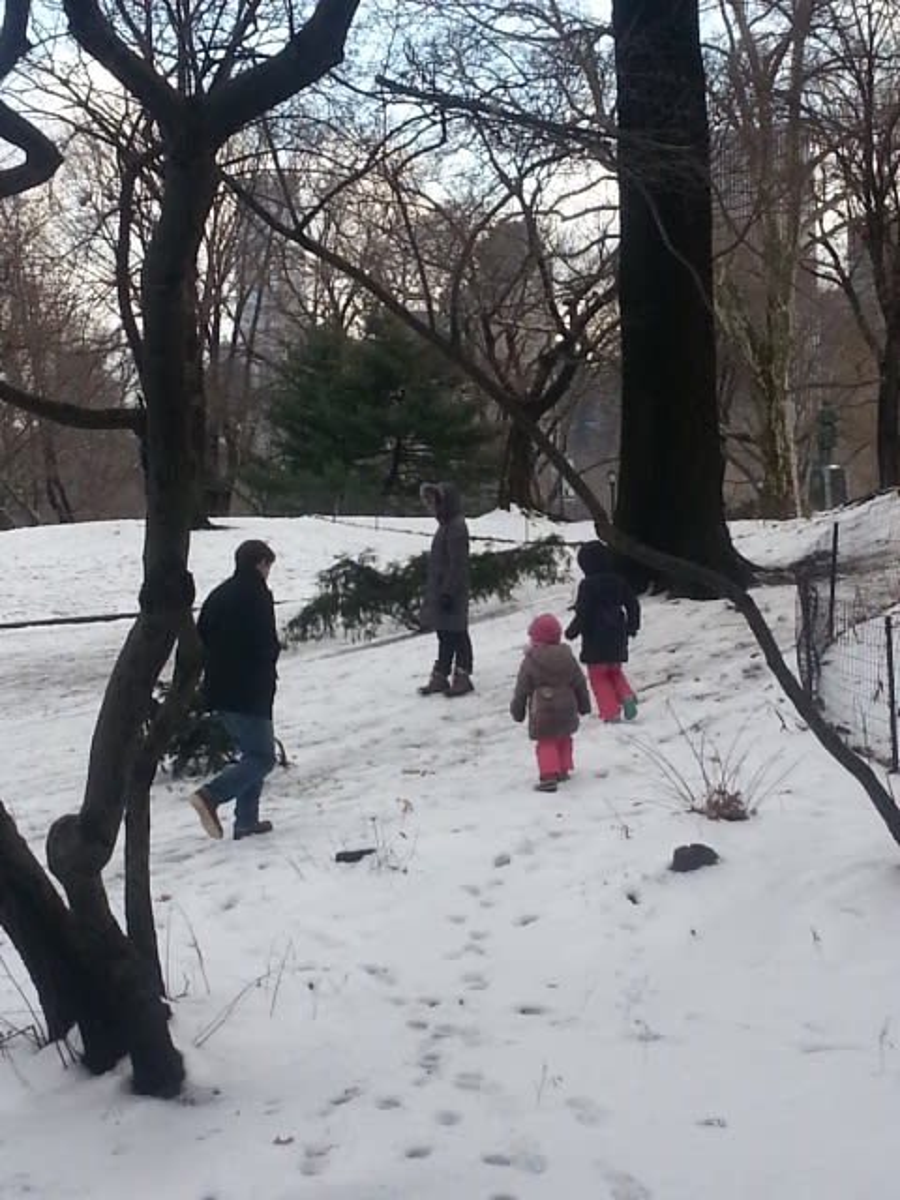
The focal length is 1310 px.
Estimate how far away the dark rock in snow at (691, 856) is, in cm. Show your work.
Endpoints: (669, 864), (719, 855)
Real size ~ 22.0 cm
Size in pixels = sqrt((719 - 669)**2 + (864 - 855)**2) = 51 px
Distance from the camera = focal length * real size / size in pixels = 1310 * 22.0 / 51 = 565.1 cm
